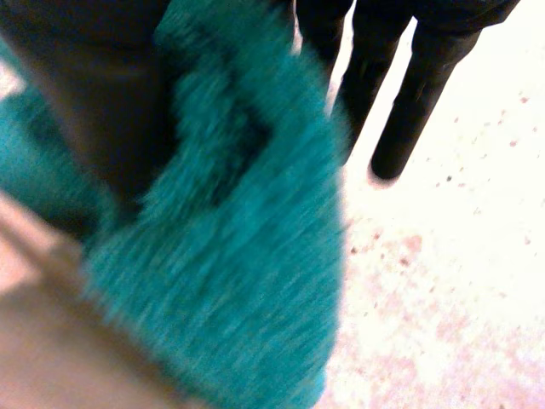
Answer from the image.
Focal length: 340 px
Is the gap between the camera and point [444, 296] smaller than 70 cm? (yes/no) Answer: yes
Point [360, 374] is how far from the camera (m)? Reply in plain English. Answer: Looking through the camera, point [360, 374] is about 0.471 m away.
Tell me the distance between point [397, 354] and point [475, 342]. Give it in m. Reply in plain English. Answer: As the crow flies, point [397, 354] to point [475, 342] is 0.109 m.
